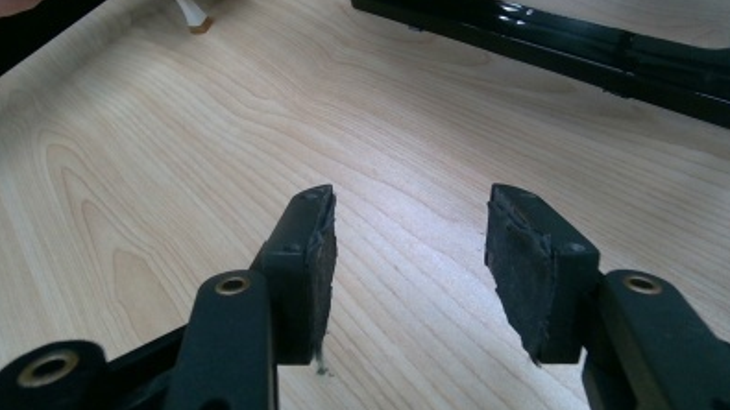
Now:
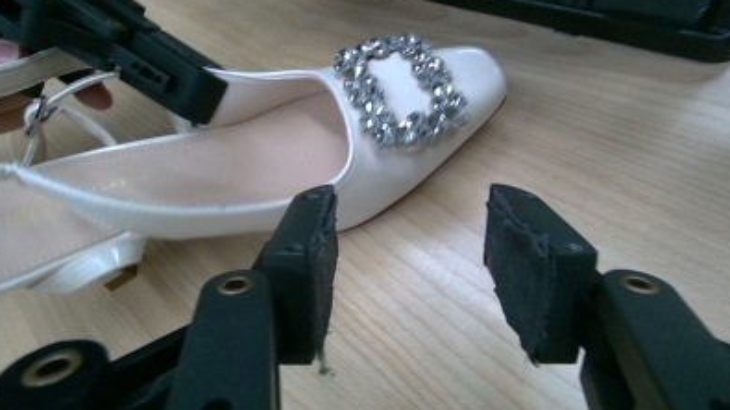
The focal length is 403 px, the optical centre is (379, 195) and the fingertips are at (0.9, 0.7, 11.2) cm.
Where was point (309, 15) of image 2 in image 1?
[346, 49]
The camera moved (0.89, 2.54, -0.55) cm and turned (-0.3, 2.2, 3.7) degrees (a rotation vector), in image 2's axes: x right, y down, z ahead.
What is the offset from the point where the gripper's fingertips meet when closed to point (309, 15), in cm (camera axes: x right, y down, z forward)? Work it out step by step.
Same point in image 1: (346, 49)
Lens distortion: small
Without the rotation = (346, 49) rotated by (0.3, -2.2, -3.7) degrees = (321, 49)
Parallax in y = 49 - 15 = 34 px
Pixels from centre = 49 - 195 = -146 px
Depth = (focal length * move down - pixels from centre * move ahead) / parallax = (403 * 2.54 - (-146) * (-0.55)) / 34 = (1023.62 - 80.3) / 34 = 943.32 / 34 = 27.7 cm
Right of the camera = (x - centre x) * depth / focal length = (309 - 379) * 27.7 / 403 = -4.8 cm
Down from the camera = (y - centre y) * depth / focal length = (15 - 195) * 27.7 / 403 = -12.4 cm
Offset = (right, down, depth) - fingertips = (-4.8, -12.4, 27.7) - (0.9, 0.7, 11.2) = (-5.7, -13.1, 16.5) cm
Is that point where the fingertips would close? no
